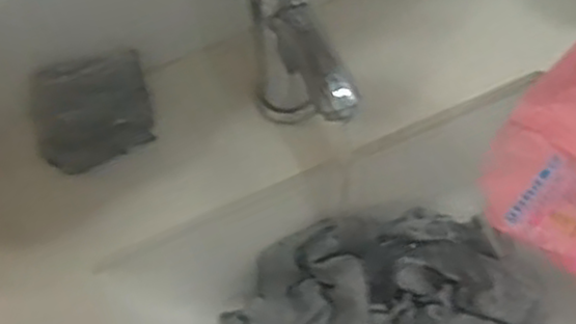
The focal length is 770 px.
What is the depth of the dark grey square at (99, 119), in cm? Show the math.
Endpoints: (32, 124), (150, 94)
Real size ≈ 9.5 cm
Apparent size = sqrt((150 - 32)^2 + (124 - 94)^2) = 122 px
Distance from the camera = focal length * real size / apparent size = 770 * 9.5 / 122 = 60.0 cm
